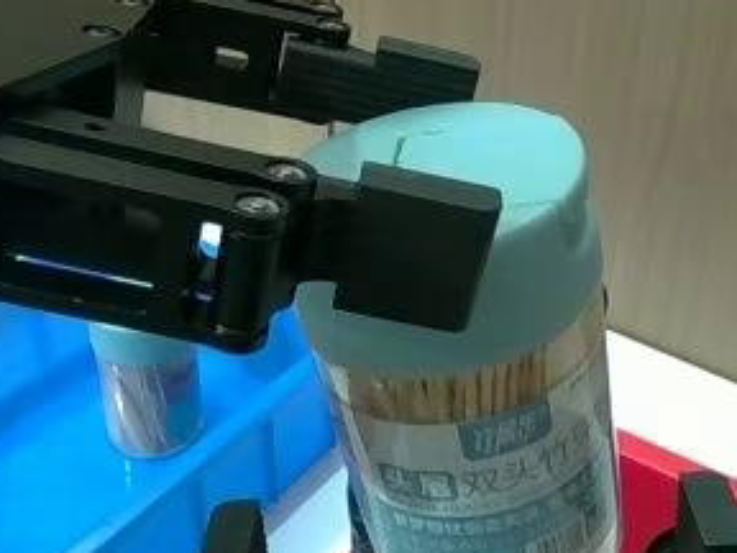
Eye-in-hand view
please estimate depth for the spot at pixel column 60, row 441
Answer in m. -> 0.527 m.
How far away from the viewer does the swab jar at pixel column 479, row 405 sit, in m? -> 0.147 m.
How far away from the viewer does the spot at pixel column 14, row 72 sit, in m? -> 0.138 m.
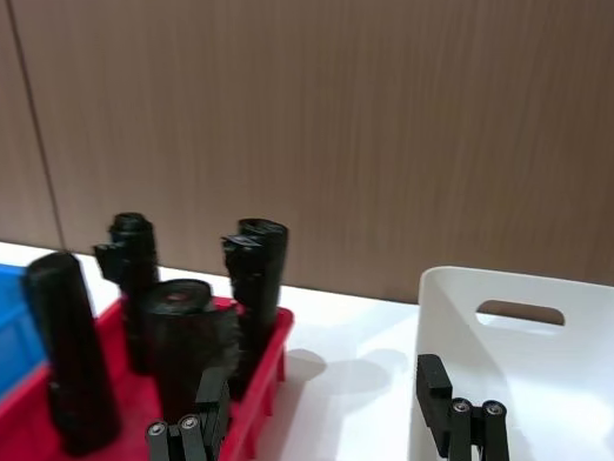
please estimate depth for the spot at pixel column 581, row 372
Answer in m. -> 0.434 m.
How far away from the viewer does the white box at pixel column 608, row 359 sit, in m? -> 0.418 m.
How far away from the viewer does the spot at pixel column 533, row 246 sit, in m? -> 0.530 m.
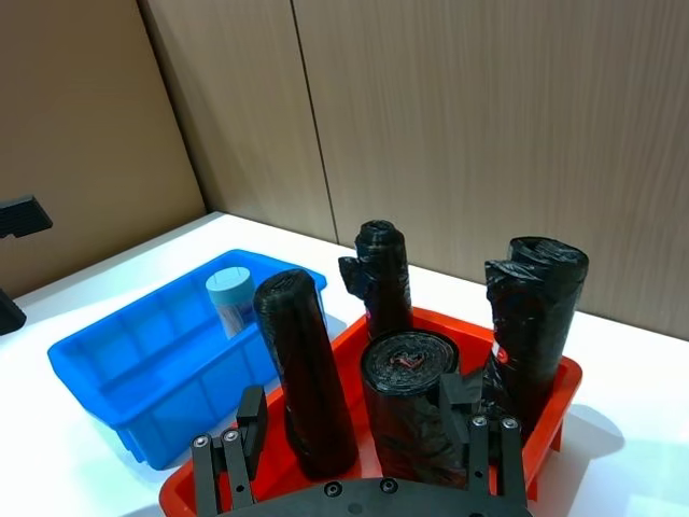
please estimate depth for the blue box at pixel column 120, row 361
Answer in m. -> 0.471 m.
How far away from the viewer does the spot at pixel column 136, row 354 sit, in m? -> 0.483 m.
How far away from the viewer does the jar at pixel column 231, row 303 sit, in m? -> 0.452 m.
